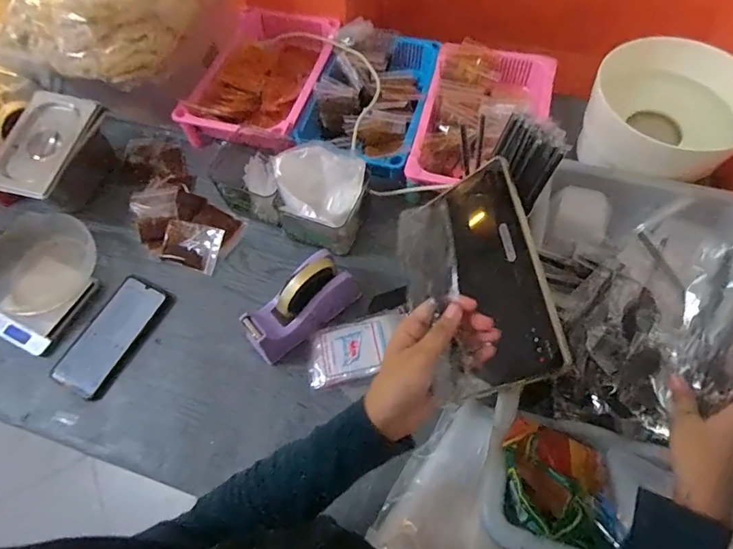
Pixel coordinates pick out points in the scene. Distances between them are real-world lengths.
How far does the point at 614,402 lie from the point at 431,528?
0.780 feet

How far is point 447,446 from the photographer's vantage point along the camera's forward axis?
53.7 centimetres

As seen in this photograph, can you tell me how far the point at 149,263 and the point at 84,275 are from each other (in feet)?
0.287

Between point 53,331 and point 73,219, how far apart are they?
175 mm

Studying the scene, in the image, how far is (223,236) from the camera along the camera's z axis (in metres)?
0.690

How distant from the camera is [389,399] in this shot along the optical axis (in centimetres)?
34.1

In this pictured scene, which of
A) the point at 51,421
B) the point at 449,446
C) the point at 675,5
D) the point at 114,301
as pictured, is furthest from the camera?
the point at 675,5

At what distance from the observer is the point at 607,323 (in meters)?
0.492

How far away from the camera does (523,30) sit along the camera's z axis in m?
0.912

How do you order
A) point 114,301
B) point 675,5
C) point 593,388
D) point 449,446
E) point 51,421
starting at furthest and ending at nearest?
point 675,5 → point 114,301 → point 51,421 → point 449,446 → point 593,388

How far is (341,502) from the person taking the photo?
1.790 feet

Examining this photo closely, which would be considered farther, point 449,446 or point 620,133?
point 620,133

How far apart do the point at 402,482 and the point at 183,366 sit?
1.108 ft

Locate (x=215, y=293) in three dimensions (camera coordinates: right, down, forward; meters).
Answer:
(-0.223, 0.028, 0.671)

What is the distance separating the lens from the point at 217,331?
0.652 meters

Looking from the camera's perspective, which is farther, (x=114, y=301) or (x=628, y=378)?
(x=114, y=301)

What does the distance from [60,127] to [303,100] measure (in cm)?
37.8

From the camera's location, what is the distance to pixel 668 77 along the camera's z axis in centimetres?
64.1

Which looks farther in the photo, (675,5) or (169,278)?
(675,5)

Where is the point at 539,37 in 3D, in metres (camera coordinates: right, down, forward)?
(0.355, -0.489, 0.917)

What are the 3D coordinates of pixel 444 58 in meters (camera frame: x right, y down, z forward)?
(0.133, -0.368, 0.760)

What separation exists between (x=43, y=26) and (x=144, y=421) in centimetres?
58.7

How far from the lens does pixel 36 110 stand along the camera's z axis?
71.6cm
